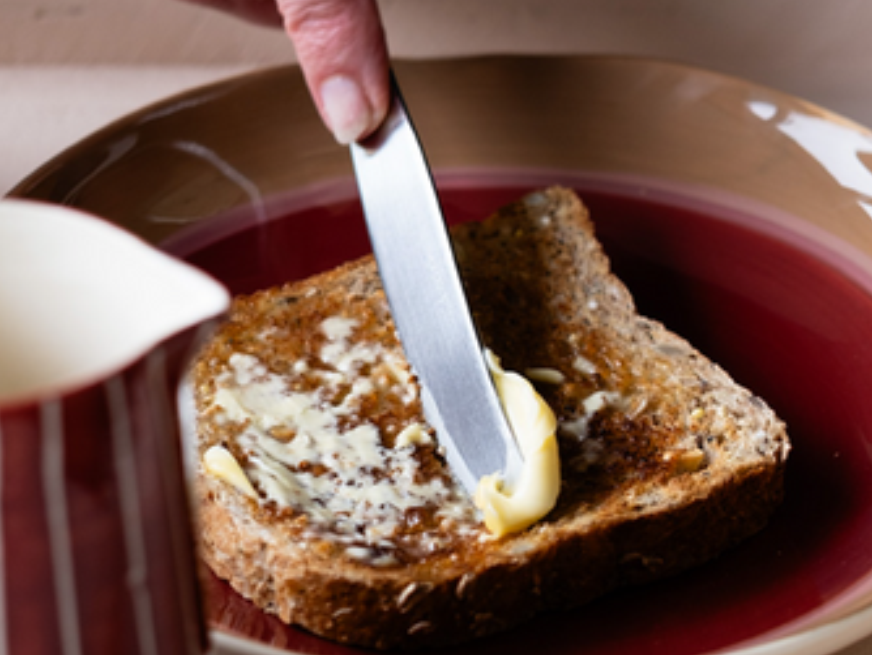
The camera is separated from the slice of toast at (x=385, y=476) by 47.1 cm.
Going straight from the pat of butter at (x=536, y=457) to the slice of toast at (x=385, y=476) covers 3.0 cm.
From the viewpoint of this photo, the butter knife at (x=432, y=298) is 49.2 cm away.
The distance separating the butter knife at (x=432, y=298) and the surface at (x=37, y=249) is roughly 15.4 cm.
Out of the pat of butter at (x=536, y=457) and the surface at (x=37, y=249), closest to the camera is the surface at (x=37, y=249).
